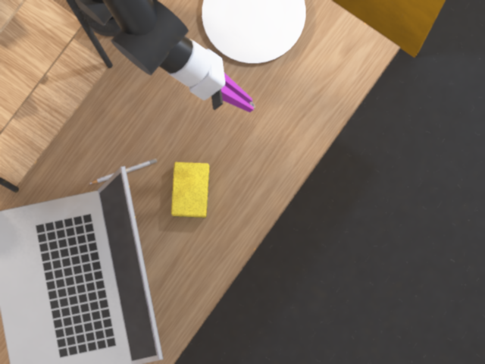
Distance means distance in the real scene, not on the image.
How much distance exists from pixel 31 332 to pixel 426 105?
1.219 metres

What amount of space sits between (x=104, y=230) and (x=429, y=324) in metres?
0.977

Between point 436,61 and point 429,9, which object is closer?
point 429,9

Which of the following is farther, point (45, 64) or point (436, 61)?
point (436, 61)

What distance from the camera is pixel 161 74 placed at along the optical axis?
223.9 cm

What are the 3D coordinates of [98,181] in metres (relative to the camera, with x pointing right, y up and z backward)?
(-0.287, 0.001, -2.205)

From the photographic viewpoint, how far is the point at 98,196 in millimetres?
2196

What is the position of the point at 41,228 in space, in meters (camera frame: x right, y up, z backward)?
(-0.397, -0.092, -2.190)

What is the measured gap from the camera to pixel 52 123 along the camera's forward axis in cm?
221.9

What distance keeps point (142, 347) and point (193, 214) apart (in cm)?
28.5

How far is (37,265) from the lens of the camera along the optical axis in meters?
2.181

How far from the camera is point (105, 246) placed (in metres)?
2.183

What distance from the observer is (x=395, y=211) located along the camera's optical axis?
9.226ft

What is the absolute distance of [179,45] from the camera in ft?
6.234

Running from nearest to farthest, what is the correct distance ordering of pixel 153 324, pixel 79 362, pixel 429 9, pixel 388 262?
1. pixel 153 324
2. pixel 79 362
3. pixel 429 9
4. pixel 388 262

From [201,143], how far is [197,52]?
0.326m

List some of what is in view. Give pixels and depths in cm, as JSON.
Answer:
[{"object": "pencil", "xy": [127, 169], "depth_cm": 220.7}, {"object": "sponge", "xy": [190, 189], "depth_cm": 217.6}]

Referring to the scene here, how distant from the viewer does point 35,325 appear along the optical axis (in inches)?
85.24
